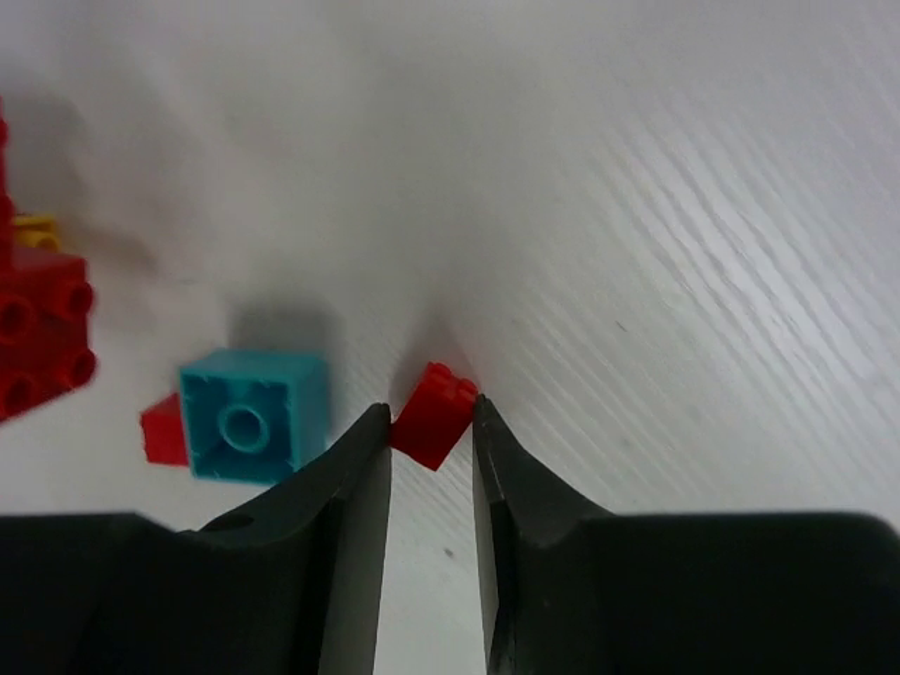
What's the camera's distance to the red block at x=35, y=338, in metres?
0.112 m

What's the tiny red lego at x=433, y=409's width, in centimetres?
1.6 cm

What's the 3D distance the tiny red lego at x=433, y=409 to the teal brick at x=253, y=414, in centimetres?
4.9 cm

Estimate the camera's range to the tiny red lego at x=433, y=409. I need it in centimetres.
13.8 cm

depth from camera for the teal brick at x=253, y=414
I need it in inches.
5.8 in

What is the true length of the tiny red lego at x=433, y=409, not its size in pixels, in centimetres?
2.4 cm

